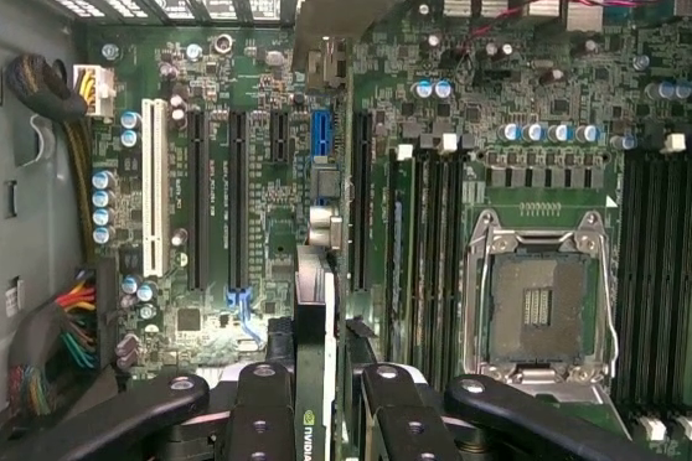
> is the gpu closer to the camera than the processor socket or farther? one word please
closer
> In this wrist-camera shot, is the processor socket to the right or the left of the gpu?
right
> In this gripper camera view, is the processor socket too wide to fit between fingers that open to 0.1 m? Answer yes or no.
no
